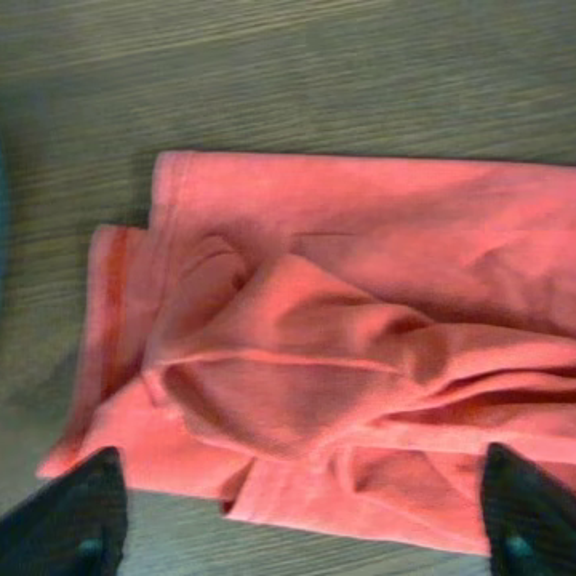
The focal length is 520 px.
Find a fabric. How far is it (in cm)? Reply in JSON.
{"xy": [367, 314], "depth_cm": 19.4}
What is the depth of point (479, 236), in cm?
22.4
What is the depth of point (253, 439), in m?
0.180
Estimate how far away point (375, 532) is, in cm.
21.4
